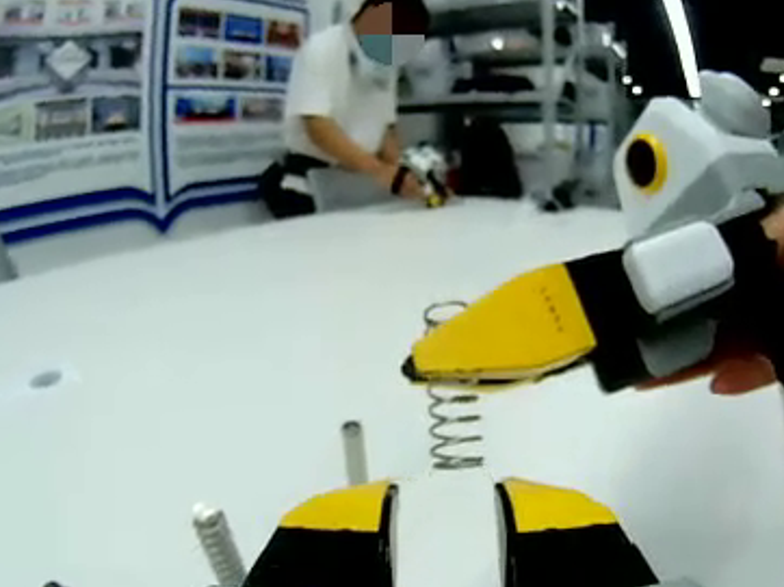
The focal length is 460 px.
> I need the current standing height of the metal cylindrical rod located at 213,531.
5.7 centimetres
